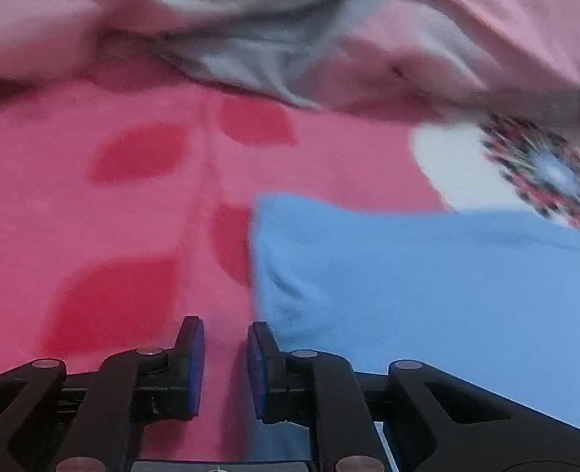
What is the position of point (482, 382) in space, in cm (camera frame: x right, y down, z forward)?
(7.7, 5.7, 16.8)

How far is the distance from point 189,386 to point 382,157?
205 mm

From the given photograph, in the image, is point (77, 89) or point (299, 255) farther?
point (77, 89)

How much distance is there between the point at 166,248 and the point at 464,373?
0.13 m

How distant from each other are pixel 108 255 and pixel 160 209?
0.04 meters

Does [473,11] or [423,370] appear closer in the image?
[423,370]

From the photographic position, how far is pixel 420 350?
0.569ft

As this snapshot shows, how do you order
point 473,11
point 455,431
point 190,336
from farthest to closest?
1. point 473,11
2. point 190,336
3. point 455,431

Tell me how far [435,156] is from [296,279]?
151 mm

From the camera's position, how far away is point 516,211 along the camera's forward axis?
24.9cm

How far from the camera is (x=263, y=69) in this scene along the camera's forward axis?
27.8 centimetres

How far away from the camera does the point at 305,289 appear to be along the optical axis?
18.3 centimetres

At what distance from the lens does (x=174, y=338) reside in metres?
0.16

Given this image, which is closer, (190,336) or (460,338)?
(190,336)

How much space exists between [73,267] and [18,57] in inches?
5.02

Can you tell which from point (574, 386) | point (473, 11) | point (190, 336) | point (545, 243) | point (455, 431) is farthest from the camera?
point (473, 11)

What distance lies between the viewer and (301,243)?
7.93 inches

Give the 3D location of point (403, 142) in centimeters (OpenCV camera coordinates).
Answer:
(7.3, -5.8, 29.0)

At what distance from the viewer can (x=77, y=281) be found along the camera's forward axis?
163 millimetres

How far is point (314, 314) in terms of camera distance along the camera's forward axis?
0.576 feet

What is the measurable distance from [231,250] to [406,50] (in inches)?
6.88

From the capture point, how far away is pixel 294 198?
22.3cm

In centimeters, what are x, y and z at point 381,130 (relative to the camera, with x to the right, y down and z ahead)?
(6.0, -6.7, 29.4)
